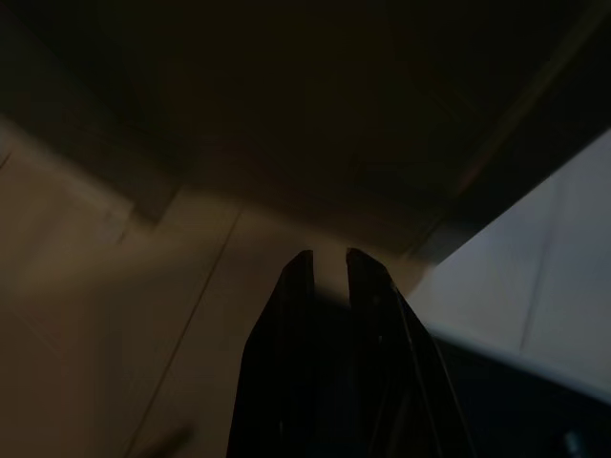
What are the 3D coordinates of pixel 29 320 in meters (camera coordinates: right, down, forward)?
(-0.607, 0.198, 0.830)

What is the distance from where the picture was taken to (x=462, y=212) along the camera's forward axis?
1.584 ft

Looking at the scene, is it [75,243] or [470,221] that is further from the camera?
[75,243]

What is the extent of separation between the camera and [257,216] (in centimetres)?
85.2

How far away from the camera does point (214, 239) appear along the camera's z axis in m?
0.847

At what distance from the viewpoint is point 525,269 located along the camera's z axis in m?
0.754

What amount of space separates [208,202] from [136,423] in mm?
479

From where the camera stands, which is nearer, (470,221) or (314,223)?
(470,221)

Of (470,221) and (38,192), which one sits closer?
(470,221)

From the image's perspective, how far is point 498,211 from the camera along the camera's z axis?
44.1cm

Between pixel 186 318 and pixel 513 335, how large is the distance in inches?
25.64

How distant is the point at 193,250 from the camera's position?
2.765ft

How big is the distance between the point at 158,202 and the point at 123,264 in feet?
0.521

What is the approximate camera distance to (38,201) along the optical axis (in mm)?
904

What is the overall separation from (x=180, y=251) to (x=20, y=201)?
0.431 meters

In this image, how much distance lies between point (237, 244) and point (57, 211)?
445 millimetres

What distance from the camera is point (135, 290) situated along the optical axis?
82.7cm

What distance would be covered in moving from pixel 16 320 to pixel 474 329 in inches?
38.11

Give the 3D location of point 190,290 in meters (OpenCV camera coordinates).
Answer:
(-0.246, 0.130, 0.818)

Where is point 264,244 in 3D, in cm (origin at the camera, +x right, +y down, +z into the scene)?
(-8.8, 3.2, 83.5)

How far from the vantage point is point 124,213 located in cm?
78.9
